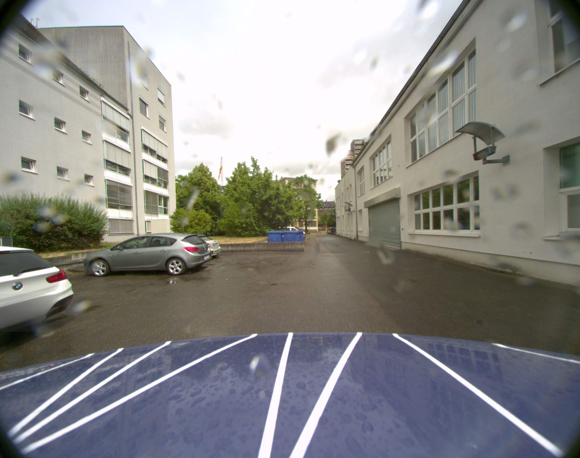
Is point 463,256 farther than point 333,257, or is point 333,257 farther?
point 333,257

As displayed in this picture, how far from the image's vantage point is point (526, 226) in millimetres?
5157

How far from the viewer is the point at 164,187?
24.1 metres

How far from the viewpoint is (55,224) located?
8264 millimetres

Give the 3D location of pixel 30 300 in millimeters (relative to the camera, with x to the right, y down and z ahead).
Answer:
(-3778, 997, 2952)

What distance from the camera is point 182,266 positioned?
6.92 metres

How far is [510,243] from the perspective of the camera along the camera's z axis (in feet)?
18.4

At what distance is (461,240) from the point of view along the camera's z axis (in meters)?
7.44

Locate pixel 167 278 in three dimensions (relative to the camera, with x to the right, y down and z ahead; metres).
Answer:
(-4.42, 1.69, 7.26)

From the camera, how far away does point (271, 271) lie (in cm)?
801

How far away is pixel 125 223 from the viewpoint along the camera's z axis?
17.7 metres

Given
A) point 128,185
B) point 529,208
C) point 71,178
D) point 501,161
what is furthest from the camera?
point 128,185

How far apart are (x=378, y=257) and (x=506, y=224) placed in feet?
16.3

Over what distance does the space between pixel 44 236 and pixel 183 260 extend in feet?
21.7

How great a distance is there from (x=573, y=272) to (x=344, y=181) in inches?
1022

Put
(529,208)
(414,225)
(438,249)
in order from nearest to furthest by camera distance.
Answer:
1. (529,208)
2. (438,249)
3. (414,225)

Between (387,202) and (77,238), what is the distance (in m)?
17.3

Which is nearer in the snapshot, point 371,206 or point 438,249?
point 438,249

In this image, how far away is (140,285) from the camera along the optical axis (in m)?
6.44

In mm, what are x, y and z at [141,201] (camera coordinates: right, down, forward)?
(-14592, -2909, 19897)

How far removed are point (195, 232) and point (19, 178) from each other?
38.7 feet

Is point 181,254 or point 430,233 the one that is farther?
point 430,233

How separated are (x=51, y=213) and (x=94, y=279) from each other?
4.01m
